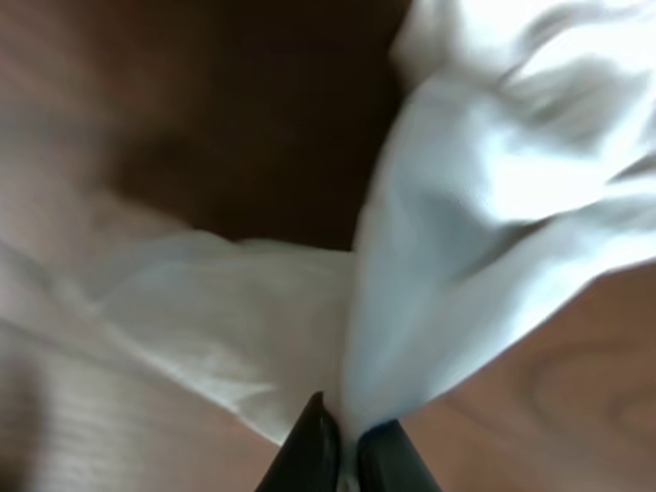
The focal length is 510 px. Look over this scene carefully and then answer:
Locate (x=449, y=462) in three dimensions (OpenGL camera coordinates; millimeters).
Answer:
(68, -121, -284)

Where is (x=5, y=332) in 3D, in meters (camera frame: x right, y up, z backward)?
(-0.109, -0.029, -0.176)

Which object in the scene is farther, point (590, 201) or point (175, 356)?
point (590, 201)

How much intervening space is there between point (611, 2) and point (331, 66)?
135 mm

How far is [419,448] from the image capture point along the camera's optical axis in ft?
0.891

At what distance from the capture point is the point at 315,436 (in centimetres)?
7.4

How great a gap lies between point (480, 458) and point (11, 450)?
0.233 metres

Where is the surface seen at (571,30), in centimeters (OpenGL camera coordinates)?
(10.9, 9.6, -22.1)

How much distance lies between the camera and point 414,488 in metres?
0.060

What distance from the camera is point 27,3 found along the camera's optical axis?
0.501 feet

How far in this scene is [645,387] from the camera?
346 millimetres

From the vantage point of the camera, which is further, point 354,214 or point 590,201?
point 590,201

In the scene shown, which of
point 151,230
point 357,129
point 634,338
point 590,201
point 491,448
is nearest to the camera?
point 151,230

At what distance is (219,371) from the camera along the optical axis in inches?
7.81

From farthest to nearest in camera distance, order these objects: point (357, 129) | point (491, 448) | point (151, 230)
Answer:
point (491, 448), point (357, 129), point (151, 230)

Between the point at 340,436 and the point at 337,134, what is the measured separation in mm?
145

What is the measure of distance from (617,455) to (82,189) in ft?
1.241

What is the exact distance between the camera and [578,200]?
25.9 centimetres

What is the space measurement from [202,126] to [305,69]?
0.145ft

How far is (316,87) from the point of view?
0.194 metres

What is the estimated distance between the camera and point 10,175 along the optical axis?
0.536ft

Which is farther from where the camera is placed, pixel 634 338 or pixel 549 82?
pixel 634 338

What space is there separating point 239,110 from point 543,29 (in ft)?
0.453
